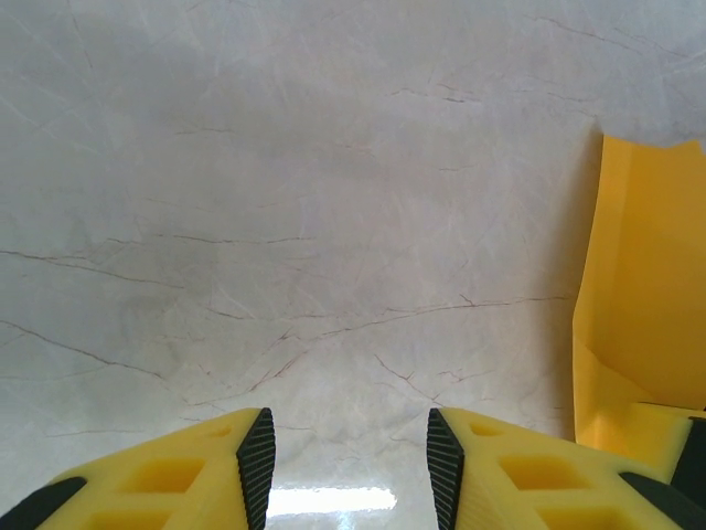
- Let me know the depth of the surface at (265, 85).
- The surface at (265, 85) has a depth from the camera of 14.0 cm.
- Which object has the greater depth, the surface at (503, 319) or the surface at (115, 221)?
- Of the pair the surface at (503, 319) and the surface at (115, 221), the one farther out is the surface at (503, 319).
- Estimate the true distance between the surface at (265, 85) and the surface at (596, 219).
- The distance of the surface at (265, 85) from the surface at (596, 219) is about 15.6 cm.
